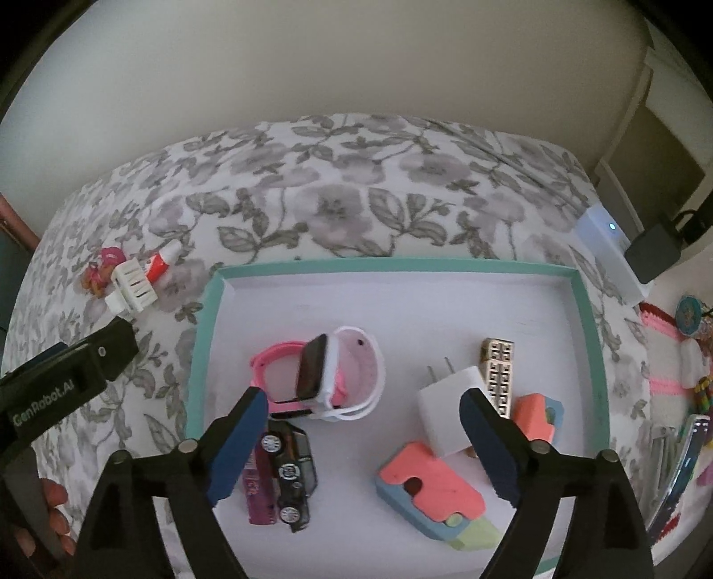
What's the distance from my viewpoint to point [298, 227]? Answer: 234 millimeters
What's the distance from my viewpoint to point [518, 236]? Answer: 218 millimeters
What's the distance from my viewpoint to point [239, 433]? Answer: 78 millimeters
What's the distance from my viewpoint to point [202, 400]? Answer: 160 millimeters
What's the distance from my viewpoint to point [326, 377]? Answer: 135 millimeters
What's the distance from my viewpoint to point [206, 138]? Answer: 326 millimeters
